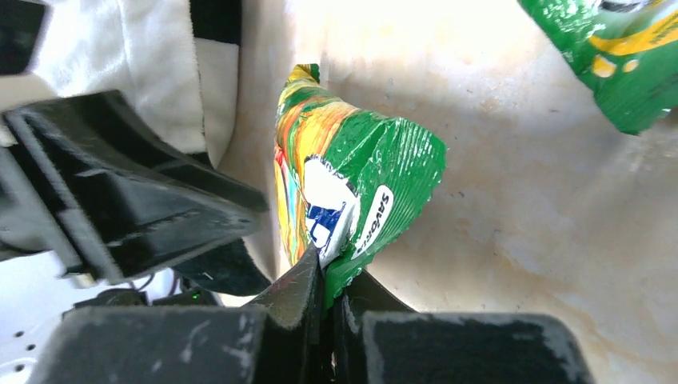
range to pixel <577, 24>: 10.2 centimeters
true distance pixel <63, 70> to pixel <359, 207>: 25.1 centimeters
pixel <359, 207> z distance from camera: 9.9 centimeters
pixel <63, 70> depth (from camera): 23.2 centimeters
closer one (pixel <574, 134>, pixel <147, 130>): Pixel <574, 134>
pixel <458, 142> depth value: 15.5 centimeters
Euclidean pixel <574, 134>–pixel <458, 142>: 4.6 centimeters
